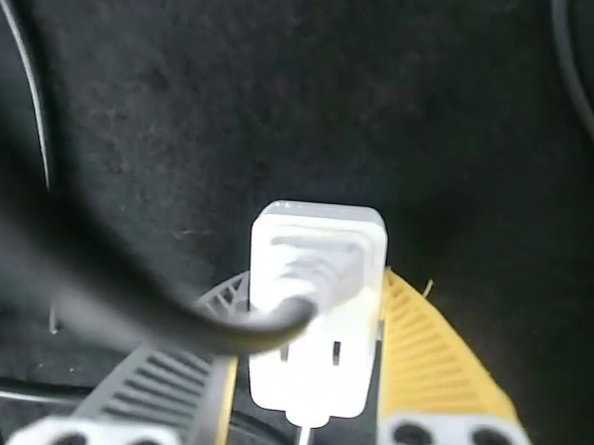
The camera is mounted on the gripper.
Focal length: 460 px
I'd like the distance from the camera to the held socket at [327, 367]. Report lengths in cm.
Roughly 11.1 centimeters.
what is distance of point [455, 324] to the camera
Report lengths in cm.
Roughly 12.6 centimeters.
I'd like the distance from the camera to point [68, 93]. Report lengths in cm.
Roughly 12.0 centimeters.
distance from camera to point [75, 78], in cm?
Roughly 11.9 centimeters.
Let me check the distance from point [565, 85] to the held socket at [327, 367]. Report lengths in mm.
Roughly 86 millimeters.
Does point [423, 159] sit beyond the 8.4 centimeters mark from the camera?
Yes.
